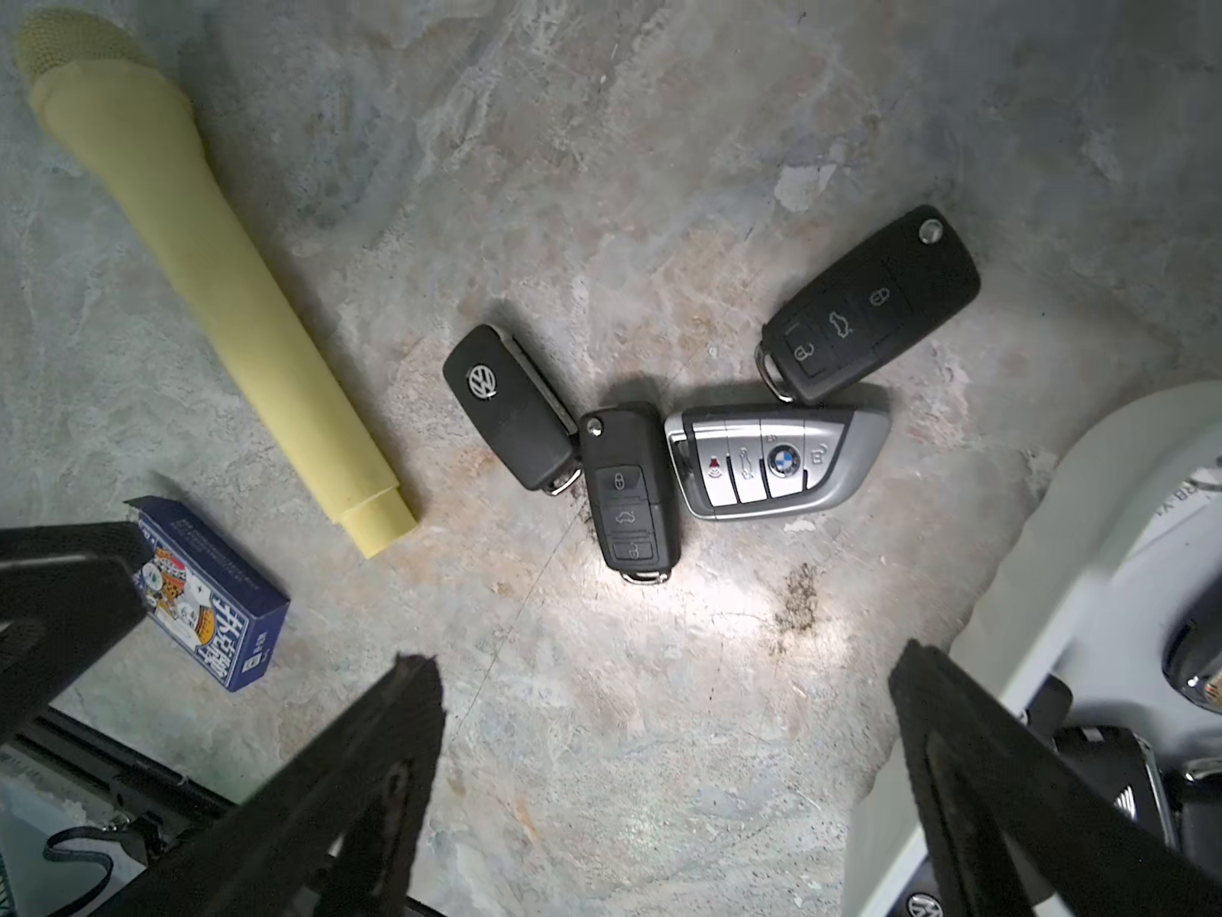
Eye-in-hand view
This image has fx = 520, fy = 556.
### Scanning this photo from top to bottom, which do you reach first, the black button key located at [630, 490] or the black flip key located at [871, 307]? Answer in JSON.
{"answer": "the black flip key"}

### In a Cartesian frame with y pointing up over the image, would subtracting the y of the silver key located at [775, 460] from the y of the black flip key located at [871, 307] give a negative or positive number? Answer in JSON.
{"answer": "positive"}

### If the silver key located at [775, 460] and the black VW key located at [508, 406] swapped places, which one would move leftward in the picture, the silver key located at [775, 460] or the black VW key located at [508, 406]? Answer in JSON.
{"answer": "the silver key"}

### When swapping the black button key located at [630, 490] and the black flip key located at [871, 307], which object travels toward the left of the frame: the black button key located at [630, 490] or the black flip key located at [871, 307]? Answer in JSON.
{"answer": "the black flip key"}

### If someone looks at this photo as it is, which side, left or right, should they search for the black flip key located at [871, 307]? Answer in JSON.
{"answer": "right"}

